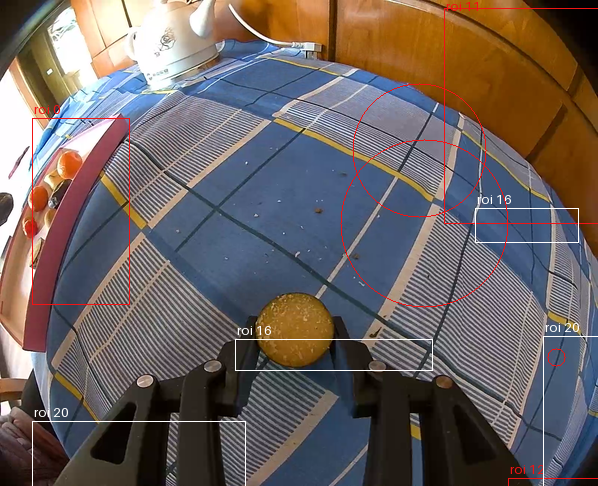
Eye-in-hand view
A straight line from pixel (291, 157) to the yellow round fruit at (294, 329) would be 14 cm long.
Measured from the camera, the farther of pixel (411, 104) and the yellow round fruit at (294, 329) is pixel (411, 104).
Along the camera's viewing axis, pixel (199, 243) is 15 cm out.
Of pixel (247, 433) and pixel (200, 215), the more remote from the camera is pixel (200, 215).
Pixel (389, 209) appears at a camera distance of 15 cm.
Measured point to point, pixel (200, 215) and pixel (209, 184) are 3 cm apart.
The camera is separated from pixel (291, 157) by 18 cm.
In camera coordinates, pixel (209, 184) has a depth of 17 cm.
